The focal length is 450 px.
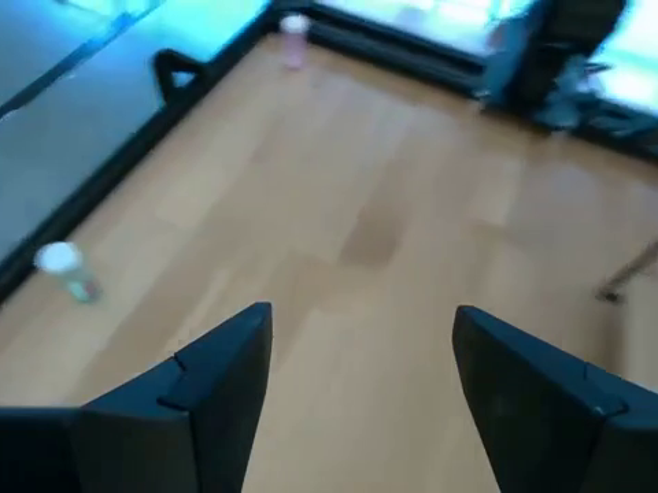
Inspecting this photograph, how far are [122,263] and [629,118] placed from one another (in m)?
0.62

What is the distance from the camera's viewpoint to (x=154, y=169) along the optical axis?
0.48m

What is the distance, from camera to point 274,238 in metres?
0.45

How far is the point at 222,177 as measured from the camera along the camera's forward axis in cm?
48.3

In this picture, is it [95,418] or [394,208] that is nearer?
[95,418]

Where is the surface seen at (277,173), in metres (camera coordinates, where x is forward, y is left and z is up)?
(0.493, 0.057, 0.081)

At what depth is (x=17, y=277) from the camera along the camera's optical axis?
0.39 m

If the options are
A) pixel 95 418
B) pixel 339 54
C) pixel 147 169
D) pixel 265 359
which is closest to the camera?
pixel 95 418

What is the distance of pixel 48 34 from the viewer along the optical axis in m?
1.95

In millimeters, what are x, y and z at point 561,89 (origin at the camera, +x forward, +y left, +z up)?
(547, -287, 194)

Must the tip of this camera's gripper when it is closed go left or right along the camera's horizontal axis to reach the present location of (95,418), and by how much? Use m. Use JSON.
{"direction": "left", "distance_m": 0.030}

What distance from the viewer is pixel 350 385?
372 mm

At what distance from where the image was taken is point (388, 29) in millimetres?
621

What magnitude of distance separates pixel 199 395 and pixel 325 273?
14.44 inches

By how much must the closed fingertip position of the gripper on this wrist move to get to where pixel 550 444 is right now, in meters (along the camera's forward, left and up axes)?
(-0.041, -0.025, -0.011)

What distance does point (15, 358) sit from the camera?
36.1cm

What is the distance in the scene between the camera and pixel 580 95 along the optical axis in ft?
1.82

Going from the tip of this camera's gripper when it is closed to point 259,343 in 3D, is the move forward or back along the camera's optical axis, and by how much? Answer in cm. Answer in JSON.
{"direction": "back", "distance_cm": 1.9}

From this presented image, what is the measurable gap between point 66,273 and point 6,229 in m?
1.35

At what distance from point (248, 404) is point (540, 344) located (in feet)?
0.18

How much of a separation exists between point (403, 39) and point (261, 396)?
0.62 m

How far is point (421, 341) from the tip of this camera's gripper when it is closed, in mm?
306

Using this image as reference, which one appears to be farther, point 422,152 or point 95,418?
point 422,152

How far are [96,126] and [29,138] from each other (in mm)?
238

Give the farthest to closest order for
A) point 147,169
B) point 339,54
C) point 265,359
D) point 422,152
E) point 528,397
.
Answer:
point 339,54
point 422,152
point 147,169
point 265,359
point 528,397

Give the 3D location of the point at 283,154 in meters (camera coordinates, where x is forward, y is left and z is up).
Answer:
(0.509, 0.053, 0.106)

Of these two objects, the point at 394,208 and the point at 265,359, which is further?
the point at 394,208
